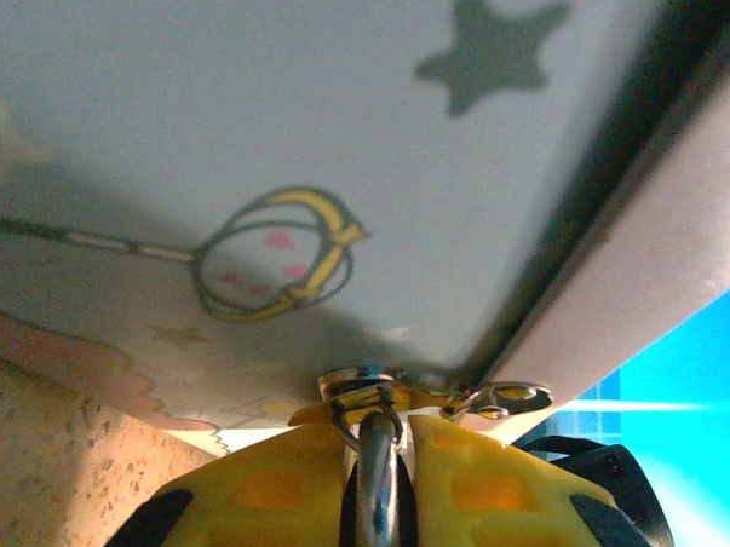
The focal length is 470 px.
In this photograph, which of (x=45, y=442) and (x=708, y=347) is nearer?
(x=45, y=442)

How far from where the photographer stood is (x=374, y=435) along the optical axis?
6.8 centimetres

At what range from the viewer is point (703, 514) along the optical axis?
68.9cm

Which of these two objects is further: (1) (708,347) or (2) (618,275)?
(1) (708,347)

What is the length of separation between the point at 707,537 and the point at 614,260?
894 mm

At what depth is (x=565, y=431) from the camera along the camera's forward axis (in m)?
0.702

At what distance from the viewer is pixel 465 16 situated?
0.086ft

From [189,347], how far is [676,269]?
0.184 feet

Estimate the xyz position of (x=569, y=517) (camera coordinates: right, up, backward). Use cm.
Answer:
(2.6, -3.1, -5.9)

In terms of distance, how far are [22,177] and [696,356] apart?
86.3cm

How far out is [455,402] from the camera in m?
0.087

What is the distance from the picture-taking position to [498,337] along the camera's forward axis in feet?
0.204

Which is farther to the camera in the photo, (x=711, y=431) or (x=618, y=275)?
(x=711, y=431)

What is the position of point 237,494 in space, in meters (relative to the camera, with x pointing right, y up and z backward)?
(-0.018, -0.031, -0.067)

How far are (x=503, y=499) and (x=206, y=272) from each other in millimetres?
54

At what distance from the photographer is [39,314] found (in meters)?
0.050

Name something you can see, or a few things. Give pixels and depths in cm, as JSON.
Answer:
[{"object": "tiny dark padlock", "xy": [378, 488], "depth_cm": 6.1}, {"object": "grey star-printed tin box", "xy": [349, 161], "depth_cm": 3.5}]

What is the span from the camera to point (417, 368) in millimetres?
71
